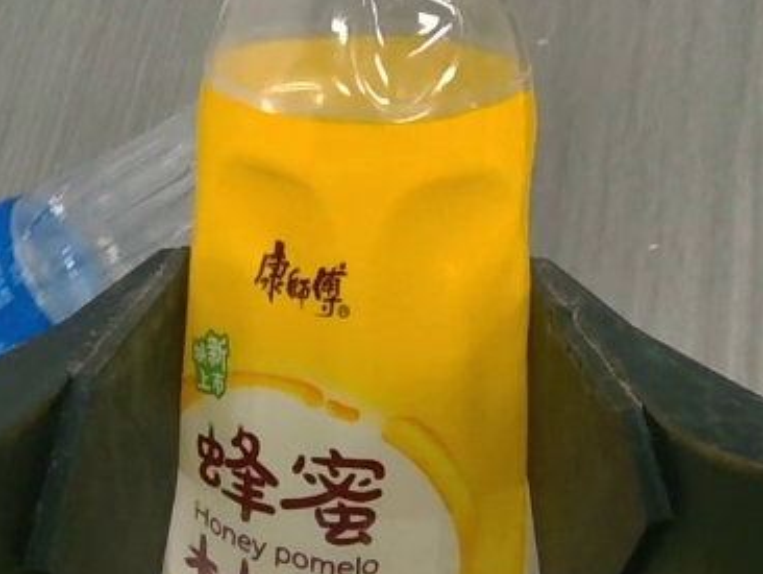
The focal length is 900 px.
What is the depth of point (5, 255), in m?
0.314
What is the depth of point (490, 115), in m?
0.116
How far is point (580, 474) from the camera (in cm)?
9.8
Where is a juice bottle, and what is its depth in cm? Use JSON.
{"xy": [349, 518], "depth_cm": 12.0}
